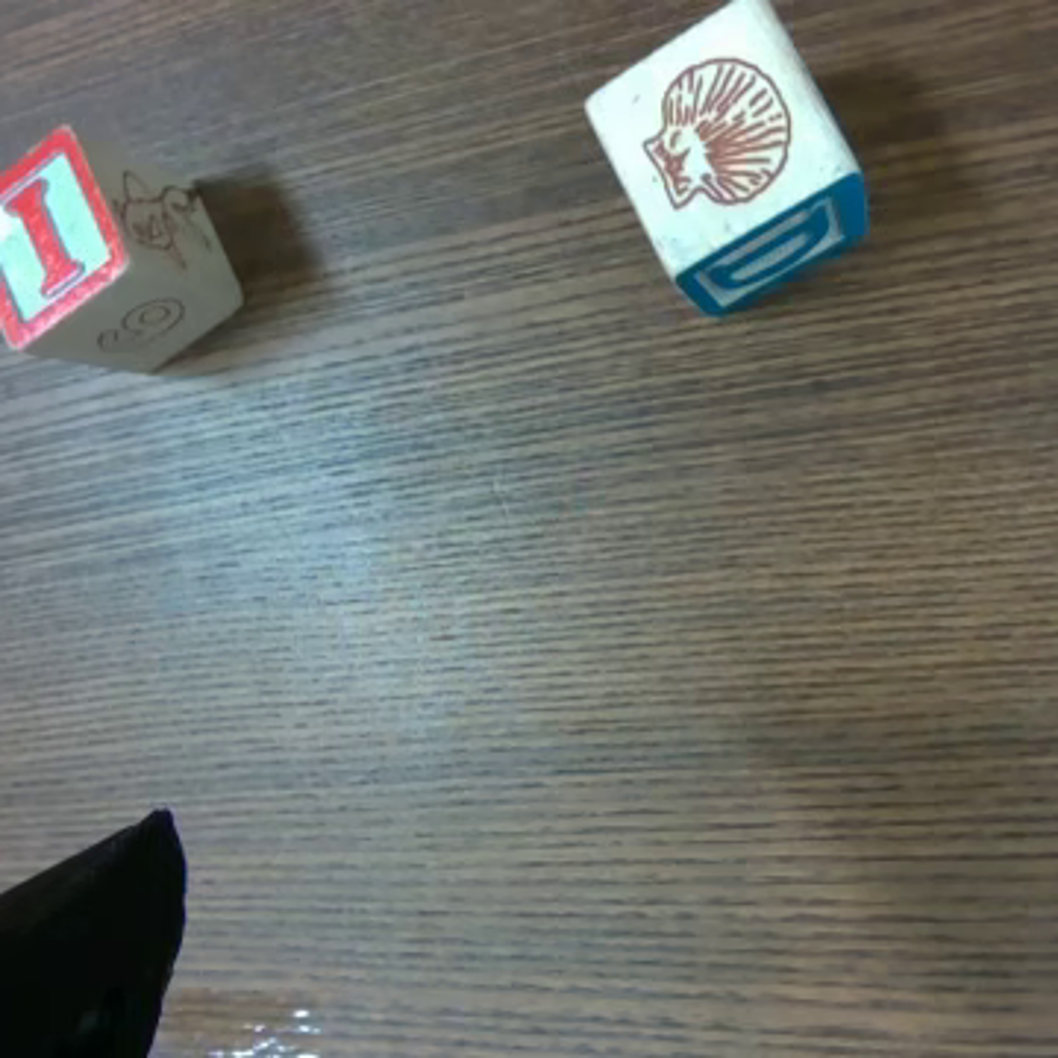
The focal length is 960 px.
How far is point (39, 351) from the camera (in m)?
0.171
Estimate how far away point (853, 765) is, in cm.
15.8
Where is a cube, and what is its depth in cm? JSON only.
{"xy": [86, 233], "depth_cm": 16.3}
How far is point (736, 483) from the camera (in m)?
0.163
